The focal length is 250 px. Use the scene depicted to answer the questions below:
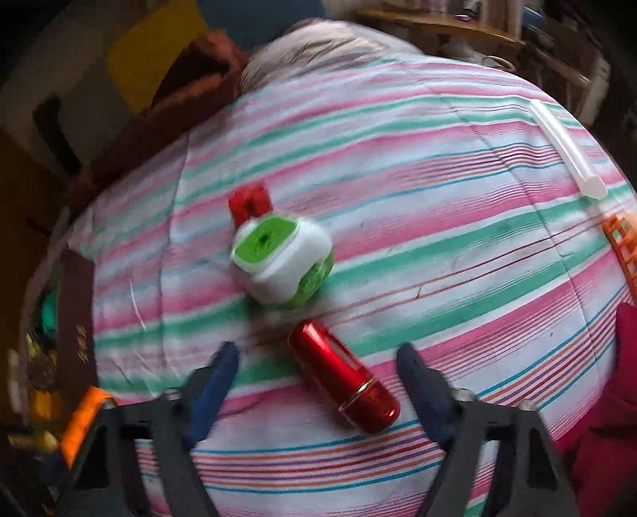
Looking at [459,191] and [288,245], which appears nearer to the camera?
[288,245]

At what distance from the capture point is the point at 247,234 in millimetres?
140

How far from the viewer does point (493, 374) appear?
109 millimetres

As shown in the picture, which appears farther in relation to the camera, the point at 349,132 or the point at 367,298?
the point at 349,132

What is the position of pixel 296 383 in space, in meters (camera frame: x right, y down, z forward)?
(-0.012, 0.063, 0.135)

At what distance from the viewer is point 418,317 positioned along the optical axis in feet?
0.441

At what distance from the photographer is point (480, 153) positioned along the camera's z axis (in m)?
0.167

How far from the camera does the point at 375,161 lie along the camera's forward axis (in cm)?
18.4

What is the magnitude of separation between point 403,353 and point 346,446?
0.068 metres

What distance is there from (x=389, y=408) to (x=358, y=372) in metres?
0.024

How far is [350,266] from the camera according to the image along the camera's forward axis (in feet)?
0.513

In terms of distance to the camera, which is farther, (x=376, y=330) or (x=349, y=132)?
(x=349, y=132)

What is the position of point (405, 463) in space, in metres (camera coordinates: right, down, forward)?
(0.050, 0.105, 0.102)

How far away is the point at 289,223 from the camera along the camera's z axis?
0.126 m

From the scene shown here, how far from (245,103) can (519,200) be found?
1.156 feet

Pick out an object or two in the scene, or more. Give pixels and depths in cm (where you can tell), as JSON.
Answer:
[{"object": "white tube", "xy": [565, 147]}, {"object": "red shiny cylinder", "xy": [344, 378], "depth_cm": 11.0}, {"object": "small red block", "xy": [251, 203], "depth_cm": 16.2}]

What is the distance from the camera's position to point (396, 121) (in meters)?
0.199

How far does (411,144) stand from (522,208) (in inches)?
4.44
